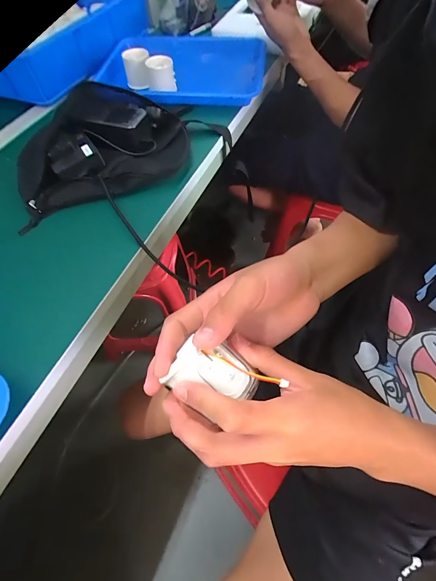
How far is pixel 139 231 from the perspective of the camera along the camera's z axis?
482 mm

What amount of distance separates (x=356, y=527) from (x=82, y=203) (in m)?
0.577

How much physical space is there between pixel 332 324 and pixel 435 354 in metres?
0.124

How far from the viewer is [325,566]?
1.164 feet

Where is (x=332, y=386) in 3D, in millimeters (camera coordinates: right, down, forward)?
(87, 73, 227)

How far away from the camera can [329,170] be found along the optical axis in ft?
2.830

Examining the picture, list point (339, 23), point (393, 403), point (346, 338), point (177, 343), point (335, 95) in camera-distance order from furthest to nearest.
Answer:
point (339, 23), point (335, 95), point (346, 338), point (393, 403), point (177, 343)

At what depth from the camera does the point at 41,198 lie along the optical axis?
17.29 inches

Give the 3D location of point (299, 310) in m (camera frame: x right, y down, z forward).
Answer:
(0.071, 0.018, 0.260)

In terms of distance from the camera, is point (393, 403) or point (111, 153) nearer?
point (393, 403)

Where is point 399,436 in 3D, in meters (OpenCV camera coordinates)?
(0.137, 0.111, 0.226)

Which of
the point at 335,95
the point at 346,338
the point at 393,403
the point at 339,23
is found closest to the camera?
the point at 393,403

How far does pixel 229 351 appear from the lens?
0.229 m

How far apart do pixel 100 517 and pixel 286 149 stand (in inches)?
46.74

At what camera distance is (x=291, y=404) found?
20.0 cm

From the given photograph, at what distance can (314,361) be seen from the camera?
40.8 cm

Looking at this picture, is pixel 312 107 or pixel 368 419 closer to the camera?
pixel 368 419

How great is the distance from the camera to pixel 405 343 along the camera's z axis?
320 mm

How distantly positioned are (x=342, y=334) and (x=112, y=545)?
943 millimetres

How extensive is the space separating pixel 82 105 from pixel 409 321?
1.841 feet

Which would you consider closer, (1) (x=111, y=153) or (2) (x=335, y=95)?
(1) (x=111, y=153)

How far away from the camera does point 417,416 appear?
0.319 m

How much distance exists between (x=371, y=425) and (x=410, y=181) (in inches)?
7.72
